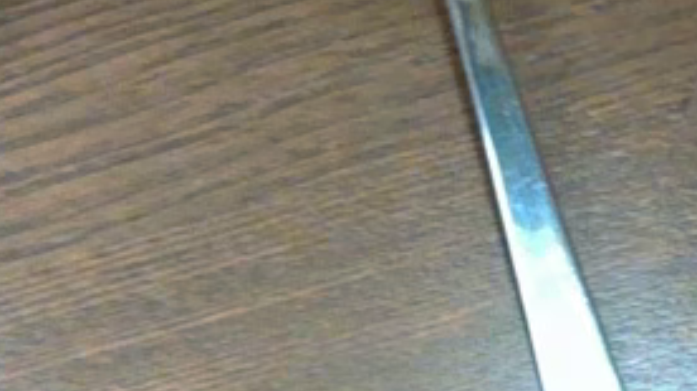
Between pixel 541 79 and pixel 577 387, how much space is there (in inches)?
2.57

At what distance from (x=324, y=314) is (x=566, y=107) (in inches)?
2.52

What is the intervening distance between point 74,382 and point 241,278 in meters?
0.039

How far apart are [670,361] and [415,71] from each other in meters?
0.082

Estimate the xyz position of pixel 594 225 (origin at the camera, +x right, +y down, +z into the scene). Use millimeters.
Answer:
(51, 6, 164)

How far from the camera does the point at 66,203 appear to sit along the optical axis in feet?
0.551

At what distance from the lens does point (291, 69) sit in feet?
0.525

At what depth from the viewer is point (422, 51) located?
158 mm

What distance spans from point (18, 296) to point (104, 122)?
0.126 feet

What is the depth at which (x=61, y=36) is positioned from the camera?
0.161 m

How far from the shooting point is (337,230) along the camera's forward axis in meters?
0.166

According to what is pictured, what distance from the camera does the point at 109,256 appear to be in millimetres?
170

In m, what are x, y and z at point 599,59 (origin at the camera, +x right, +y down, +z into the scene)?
(0.050, -0.027, 0.156)

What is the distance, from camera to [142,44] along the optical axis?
16.1 centimetres

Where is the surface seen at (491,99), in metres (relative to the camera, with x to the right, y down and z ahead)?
(0.028, -0.019, 0.156)

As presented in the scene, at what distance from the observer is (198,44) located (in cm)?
16.0

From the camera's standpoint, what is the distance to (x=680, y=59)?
0.155 metres

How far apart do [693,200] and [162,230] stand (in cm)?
10.7
